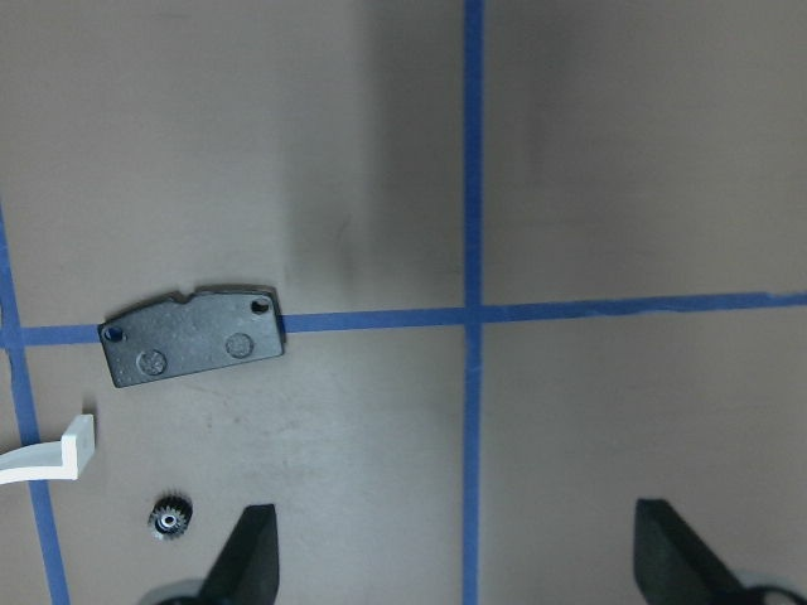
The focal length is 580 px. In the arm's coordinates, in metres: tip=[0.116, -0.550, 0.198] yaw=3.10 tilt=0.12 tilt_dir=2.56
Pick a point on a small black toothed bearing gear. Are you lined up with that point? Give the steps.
Small black toothed bearing gear: pixel (169, 517)
Where the gripper would land: (398, 354)
Error right in the image: about -0.132 m
Error up in the image: about -0.090 m
Image right, in the arm's axes = (cos(yaw), sin(yaw)) = (cos(3.10), sin(3.10)) = (-0.999, 0.042)
Image up, in the arm's axes = (-sin(yaw), cos(yaw)) = (-0.042, -0.999)
Move = error right * image right + error up * image up = -0.132 * (-0.999, 0.042) + (-0.090) * (-0.042, -0.999) = (0.136, 0.084) m
Goal = tip + move = (0.116, -0.550) + (0.136, 0.084) = (0.252, -0.466) m
Length of the move = sqrt(0.136^2 + 0.084^2) = 0.160 m
Lined up (within 0.02 m)? 0.160 >= 0.02, so no
